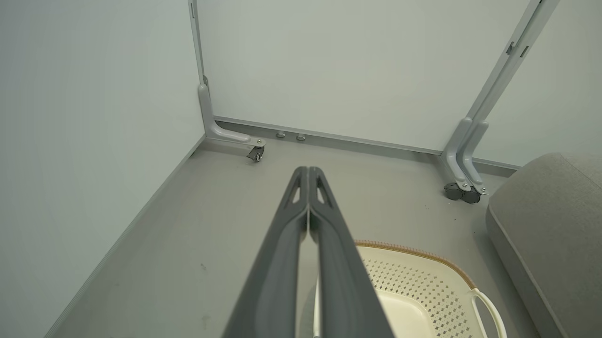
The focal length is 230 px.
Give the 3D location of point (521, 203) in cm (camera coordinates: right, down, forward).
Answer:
(53.6, 10.3, 54.3)

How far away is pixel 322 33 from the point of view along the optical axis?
27.40 inches

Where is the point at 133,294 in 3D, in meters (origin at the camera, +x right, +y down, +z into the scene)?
(-0.359, 0.285, 0.471)

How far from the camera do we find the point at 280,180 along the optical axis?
30.99 inches

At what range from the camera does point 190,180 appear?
0.737 m

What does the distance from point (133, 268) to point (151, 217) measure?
0.145 m

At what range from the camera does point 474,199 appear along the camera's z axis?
0.795 meters

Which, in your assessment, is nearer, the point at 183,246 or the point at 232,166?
the point at 183,246

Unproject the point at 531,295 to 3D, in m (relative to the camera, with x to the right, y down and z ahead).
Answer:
(0.506, 0.298, 0.478)

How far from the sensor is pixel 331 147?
0.977m

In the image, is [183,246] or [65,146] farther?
[183,246]

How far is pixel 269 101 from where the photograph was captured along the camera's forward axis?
2.772ft

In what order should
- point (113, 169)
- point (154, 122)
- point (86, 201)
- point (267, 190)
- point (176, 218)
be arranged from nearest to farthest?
point (86, 201)
point (113, 169)
point (154, 122)
point (176, 218)
point (267, 190)

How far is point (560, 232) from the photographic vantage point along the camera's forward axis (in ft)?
1.448

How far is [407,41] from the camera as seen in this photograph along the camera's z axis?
2.274 ft

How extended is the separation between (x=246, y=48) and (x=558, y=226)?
913 mm

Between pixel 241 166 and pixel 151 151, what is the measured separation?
32.1 cm

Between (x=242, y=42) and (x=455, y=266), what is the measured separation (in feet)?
2.672

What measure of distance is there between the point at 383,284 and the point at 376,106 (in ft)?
1.896

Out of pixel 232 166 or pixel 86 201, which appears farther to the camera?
pixel 232 166

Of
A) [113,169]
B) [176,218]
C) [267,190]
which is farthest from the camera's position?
[267,190]

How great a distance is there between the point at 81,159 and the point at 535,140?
4.422ft

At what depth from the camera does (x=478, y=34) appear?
2.189 feet
